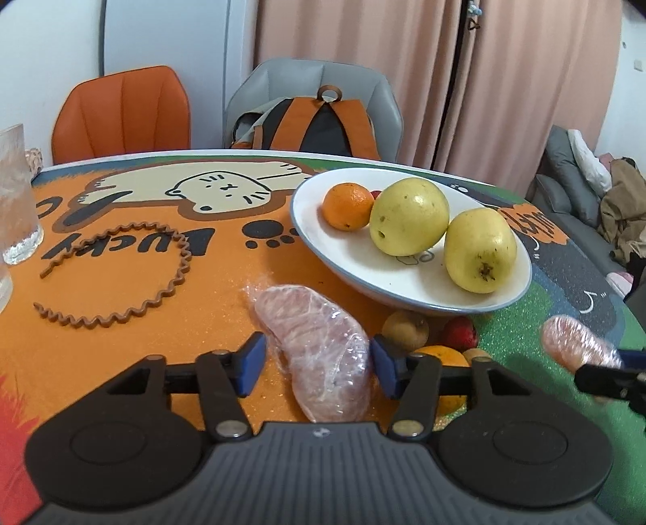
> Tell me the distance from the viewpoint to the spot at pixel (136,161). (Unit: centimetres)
From where the picture was taken, the spot at pixel (136,161) is about 38.4 cm away.
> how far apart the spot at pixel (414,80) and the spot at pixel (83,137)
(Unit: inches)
As the crow flies, the spot at pixel (414,80) to the spot at pixel (83,137) is 57.0 in.
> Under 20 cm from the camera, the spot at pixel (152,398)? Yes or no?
yes
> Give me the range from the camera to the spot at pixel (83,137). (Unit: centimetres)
Measured from the camera, the spot at pixel (83,137) is 65.3 cm away.
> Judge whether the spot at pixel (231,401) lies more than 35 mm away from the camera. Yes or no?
yes
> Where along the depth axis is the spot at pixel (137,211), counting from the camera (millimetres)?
The estimated depth of the spot at pixel (137,211) from the camera is 269 mm.
